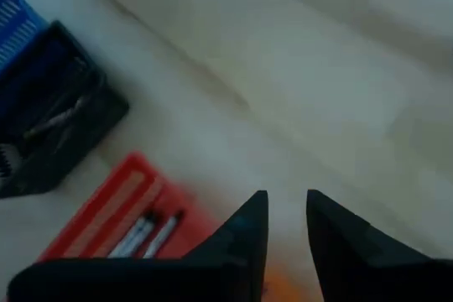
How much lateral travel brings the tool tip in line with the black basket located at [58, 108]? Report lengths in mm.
left 246 mm

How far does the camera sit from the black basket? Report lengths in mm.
309 mm

